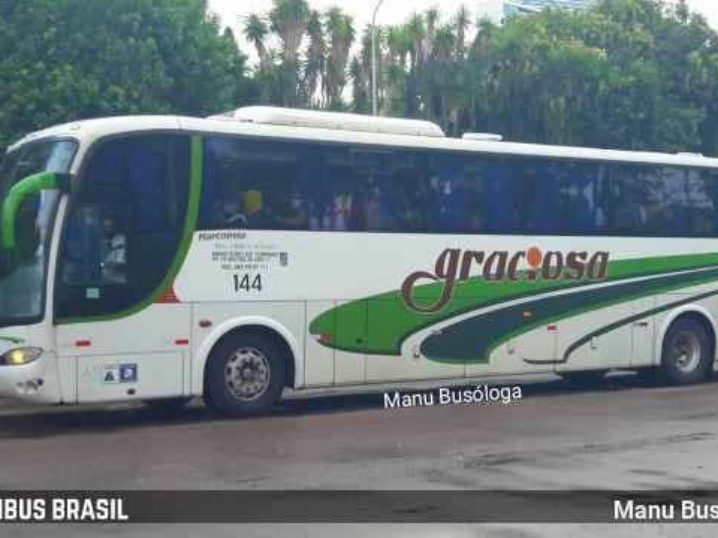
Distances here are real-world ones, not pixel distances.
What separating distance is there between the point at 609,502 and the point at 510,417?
5564 mm

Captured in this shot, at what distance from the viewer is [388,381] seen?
15589 mm

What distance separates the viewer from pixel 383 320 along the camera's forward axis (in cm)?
1551

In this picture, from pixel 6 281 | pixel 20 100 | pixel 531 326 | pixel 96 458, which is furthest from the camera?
pixel 20 100

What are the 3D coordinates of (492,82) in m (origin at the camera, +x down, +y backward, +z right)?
(-7.19, -45.54, 5.17)

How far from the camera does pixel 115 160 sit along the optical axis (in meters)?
13.3

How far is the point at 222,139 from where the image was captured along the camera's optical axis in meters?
14.1

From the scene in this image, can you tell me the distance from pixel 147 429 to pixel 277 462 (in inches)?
123

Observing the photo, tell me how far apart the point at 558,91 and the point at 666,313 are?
87.4 ft

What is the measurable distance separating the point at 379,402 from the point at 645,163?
580cm

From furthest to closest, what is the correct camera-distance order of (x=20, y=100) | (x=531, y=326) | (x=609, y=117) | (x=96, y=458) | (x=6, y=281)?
(x=609, y=117)
(x=20, y=100)
(x=531, y=326)
(x=6, y=281)
(x=96, y=458)

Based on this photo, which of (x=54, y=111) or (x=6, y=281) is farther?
(x=54, y=111)

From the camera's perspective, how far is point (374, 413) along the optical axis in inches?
590

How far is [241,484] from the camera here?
9495mm

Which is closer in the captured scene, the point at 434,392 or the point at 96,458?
the point at 96,458

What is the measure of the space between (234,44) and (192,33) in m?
4.26

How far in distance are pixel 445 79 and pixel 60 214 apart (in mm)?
34110

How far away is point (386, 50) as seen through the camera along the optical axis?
49.1 meters

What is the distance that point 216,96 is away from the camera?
91.1ft

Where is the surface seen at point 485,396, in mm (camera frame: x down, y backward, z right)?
(1893, -17470, 1871)

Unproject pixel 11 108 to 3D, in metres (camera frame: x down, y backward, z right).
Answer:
(-3.18, -23.50, -6.88)

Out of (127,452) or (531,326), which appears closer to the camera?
(127,452)

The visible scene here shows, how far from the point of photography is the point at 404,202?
1564cm
